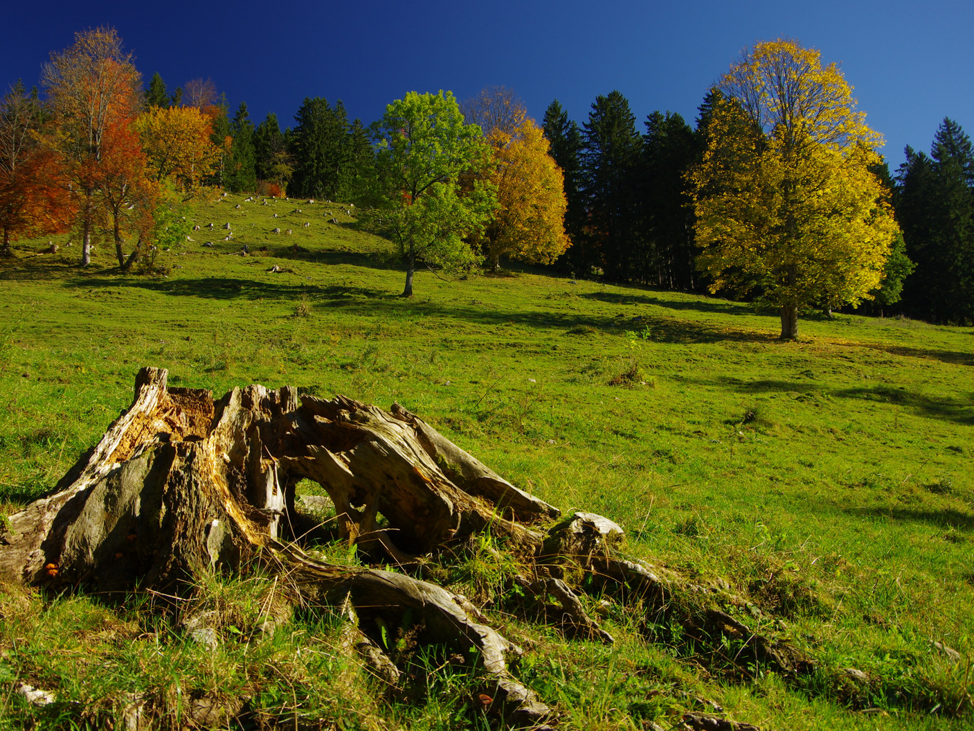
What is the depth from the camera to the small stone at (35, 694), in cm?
253.1
